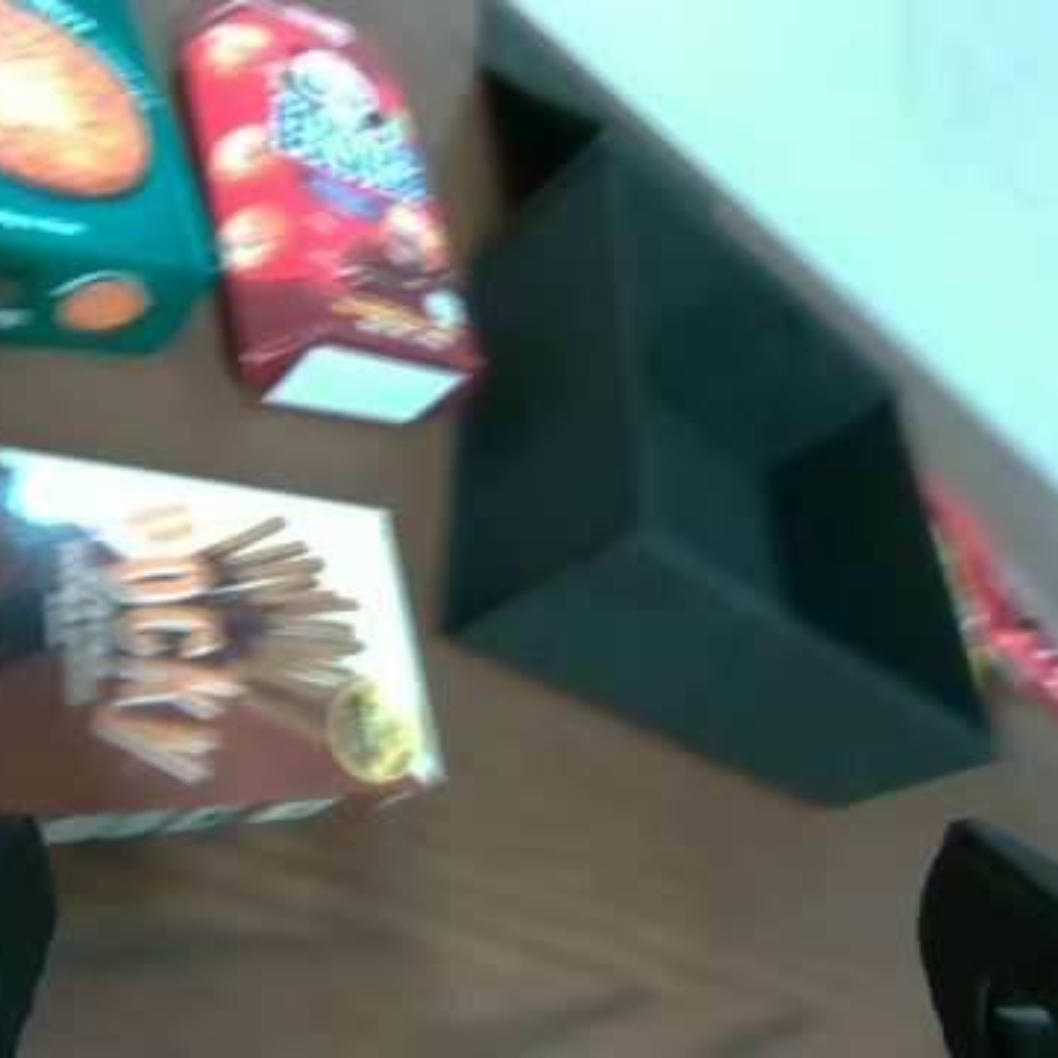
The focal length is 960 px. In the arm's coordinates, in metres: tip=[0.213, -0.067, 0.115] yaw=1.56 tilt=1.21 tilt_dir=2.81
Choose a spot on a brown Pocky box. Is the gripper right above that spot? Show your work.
Brown Pocky box: at (72, 642)
Where the gripper would land: (13, 1025)
Error right in the image ≈ -0.016 m, ignoring height (the point only appears right of the landing spot because of the viewpoint)
Error up in the image ≈ 0.066 m
Image right, in the arm's axes = (cos(yaw), sin(yaw)) = (cos(1.56), sin(1.56)) = (0.011, 1.000)
Image up, in the arm's axes = (-sin(yaw), cos(yaw)) = (-1.000, 0.011)
Move = error right × image right + error up × image up = -0.016 × (0.011, 1.000) + 0.066 × (-1.000, 0.011) = (-0.066, -0.015) m
Target = tip + move = (0.213, -0.067) + (-0.066, -0.015) = (0.147, -0.082) m
Distance to move = √((-0.066)² + (-0.015)²) = 0.068 m
Lined up (within 0.02 m)? 0.068 ≥ 0.02, so no
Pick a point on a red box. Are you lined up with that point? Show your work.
Red box: at (345, 307)
Where the gripper would land: (13, 1025)
Error right in the image ≈ 0.023 m
Error up in the image ≈ 0.179 m
Image right, in the arm's axes = (cos(yaw), sin(yaw)) = (cos(1.56), sin(1.56)) = (0.011, 1.000)
Image up, in the arm's axes = (-sin(yaw), cos(yaw)) = (-1.000, 0.011)
Move = error right × image right + error up × image up = 0.023 × (0.011, 1.000) + 0.179 × (-1.000, 0.011) = (-0.179, 0.025) m
Target = tip + move = (0.213, -0.067) + (-0.179, 0.025) = (0.034, -0.042) m
Distance to move = √((-0.179)² + 0.025²) = 0.181 m
Lined up (within 0.02 m)? 0.181 ≥ 0.02, so no
